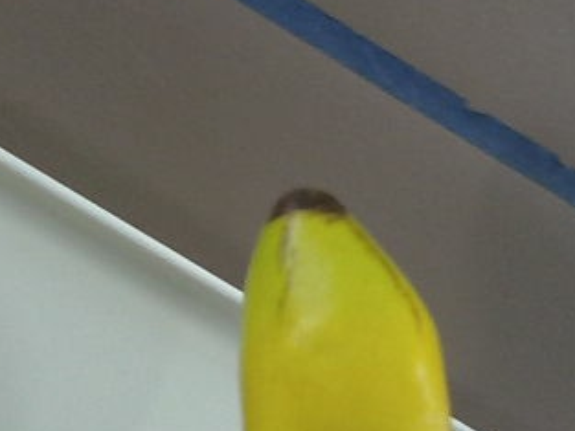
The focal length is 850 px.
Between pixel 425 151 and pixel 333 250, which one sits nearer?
pixel 333 250

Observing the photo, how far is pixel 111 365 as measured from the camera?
0.22 metres

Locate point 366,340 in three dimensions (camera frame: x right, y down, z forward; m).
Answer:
(0.013, 0.020, 0.138)

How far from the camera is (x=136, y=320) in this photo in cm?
21.6

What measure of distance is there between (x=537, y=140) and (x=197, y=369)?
0.11 meters

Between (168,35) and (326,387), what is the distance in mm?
115

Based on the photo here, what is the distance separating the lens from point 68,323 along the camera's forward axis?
21.3 centimetres

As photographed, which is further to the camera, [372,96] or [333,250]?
[372,96]

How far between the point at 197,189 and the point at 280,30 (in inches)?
1.85

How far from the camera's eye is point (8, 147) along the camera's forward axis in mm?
210

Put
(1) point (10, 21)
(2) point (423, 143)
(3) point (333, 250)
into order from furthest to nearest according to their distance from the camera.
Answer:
(2) point (423, 143), (1) point (10, 21), (3) point (333, 250)

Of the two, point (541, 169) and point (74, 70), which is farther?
point (541, 169)

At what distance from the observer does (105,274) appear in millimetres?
214

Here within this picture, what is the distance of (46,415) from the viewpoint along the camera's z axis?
0.21 metres

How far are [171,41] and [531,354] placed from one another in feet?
0.43

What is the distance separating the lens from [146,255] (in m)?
0.21

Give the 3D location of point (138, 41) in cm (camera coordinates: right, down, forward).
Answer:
(-3.8, -4.4, 21.5)

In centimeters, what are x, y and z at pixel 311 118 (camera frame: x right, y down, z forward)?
(0.6, -2.6, 22.4)

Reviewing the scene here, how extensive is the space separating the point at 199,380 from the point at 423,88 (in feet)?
0.32

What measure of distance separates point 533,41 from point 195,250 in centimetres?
11.0

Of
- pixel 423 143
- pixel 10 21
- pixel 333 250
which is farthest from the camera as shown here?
pixel 423 143

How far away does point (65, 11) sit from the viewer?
211 mm

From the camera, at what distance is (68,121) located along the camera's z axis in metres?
0.21
